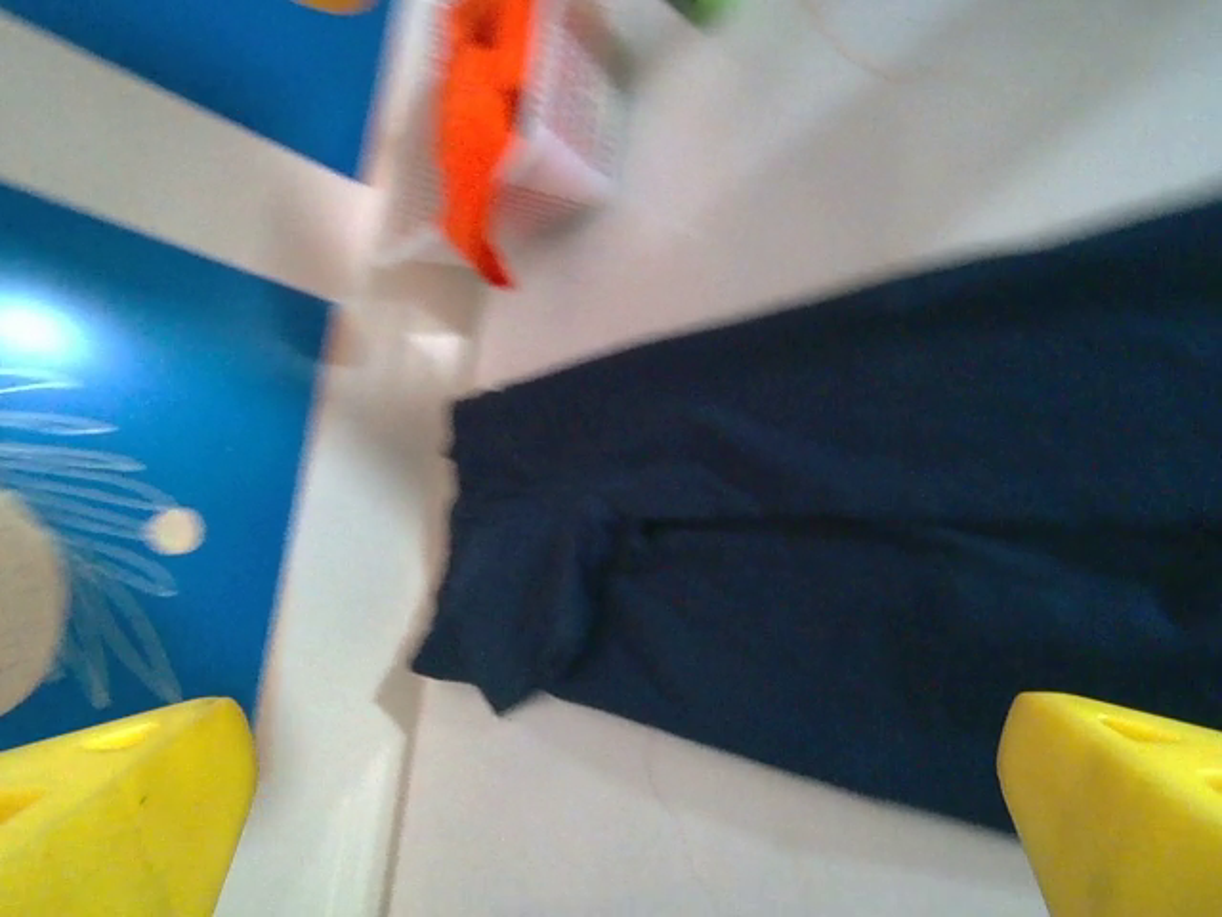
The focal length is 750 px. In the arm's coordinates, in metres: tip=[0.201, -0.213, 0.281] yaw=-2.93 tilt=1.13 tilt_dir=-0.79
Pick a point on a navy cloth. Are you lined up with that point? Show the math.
Navy cloth: at (795, 539)
Where the gripper would land if it went straight down: (1213, 762)
Error right in the picture ~ -0.153 m
Error up in the picture ~ 0.116 m
Picture right, in the arm's axes = (cos(yaw), sin(yaw)) = (cos(-2.93), sin(-2.93)) = (-0.978, -0.210)
Picture up, in the arm's axes = (-sin(yaw), cos(yaw)) = (0.210, -0.978)
Move = error right * picture right + error up * picture up = -0.153 * (-0.978, -0.210) + 0.116 * (0.210, -0.978) = (0.174, -0.081) m
New position = tip + move = (0.201, -0.213) + (0.174, -0.081) = (0.375, -0.294) m
Length of the move = sqrt(0.174**2 + (-0.081)**2) = 0.192 m
Lined up (within 0.02 m)? 0.192 >= 0.02, so no
